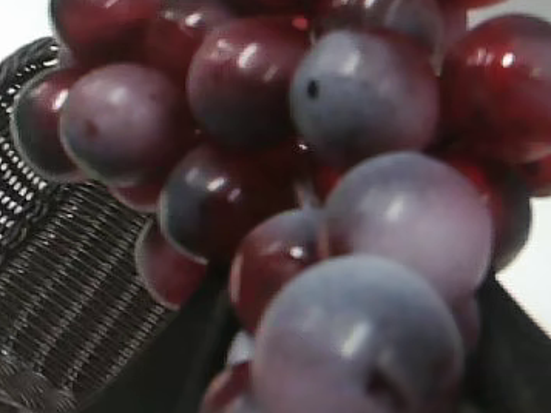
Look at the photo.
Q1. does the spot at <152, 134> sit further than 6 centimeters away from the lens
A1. Yes

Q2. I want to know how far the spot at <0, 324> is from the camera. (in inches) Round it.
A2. ~19 inches

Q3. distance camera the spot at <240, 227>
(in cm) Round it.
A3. ~12 centimeters

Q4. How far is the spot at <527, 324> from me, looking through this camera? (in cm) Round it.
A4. ~9 centimeters

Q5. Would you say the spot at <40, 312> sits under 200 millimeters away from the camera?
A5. No

